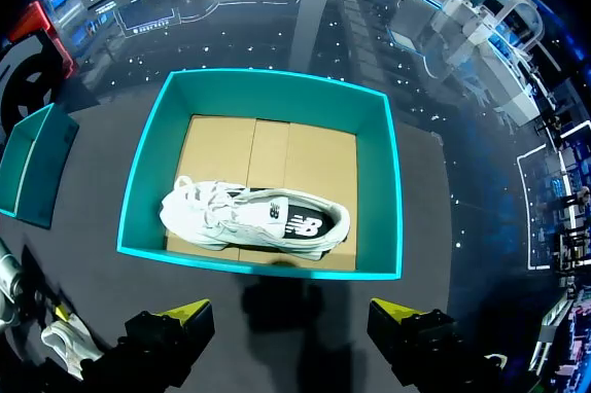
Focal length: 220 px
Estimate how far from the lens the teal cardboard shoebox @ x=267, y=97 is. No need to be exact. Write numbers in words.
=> three hundred thirty-seven millimetres
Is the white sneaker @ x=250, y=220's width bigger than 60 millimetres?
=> yes
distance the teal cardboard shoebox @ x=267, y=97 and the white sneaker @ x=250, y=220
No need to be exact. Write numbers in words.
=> two hundred twenty-eight millimetres
